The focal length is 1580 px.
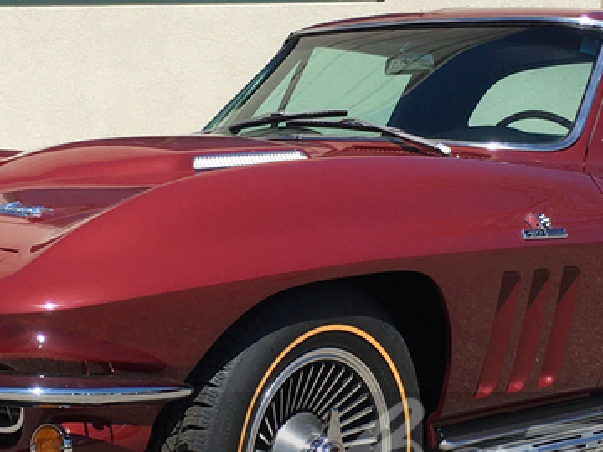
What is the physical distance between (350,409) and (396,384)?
117mm

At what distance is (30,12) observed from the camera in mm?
9300

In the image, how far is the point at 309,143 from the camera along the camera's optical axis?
4211 millimetres

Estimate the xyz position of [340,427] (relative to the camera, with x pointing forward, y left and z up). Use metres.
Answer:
(3.41, -0.08, -0.44)

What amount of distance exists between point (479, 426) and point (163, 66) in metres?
5.86

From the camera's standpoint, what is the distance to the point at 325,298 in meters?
3.29

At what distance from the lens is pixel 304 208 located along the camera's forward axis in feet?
10.7

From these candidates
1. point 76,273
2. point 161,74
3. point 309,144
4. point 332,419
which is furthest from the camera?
point 161,74

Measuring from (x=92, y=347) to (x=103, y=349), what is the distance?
0.08ft

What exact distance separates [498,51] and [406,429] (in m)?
1.50

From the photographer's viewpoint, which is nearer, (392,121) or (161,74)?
(392,121)

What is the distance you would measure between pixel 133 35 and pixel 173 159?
5.59 meters

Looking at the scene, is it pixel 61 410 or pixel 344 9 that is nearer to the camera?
pixel 61 410

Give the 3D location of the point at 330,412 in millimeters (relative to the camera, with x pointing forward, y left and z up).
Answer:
(3384, -63, -400)

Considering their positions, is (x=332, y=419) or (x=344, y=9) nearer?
(x=332, y=419)

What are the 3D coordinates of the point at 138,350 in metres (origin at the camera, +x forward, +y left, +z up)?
(2.93, 0.30, -0.23)

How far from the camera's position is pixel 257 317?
3171mm

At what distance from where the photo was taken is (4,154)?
4693 millimetres

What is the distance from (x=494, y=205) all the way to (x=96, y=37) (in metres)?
5.96

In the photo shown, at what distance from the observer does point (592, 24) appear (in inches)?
180

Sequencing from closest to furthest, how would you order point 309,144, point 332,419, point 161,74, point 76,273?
point 76,273, point 332,419, point 309,144, point 161,74

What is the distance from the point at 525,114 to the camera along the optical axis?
14.6 feet

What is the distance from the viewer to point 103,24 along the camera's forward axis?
9311 mm
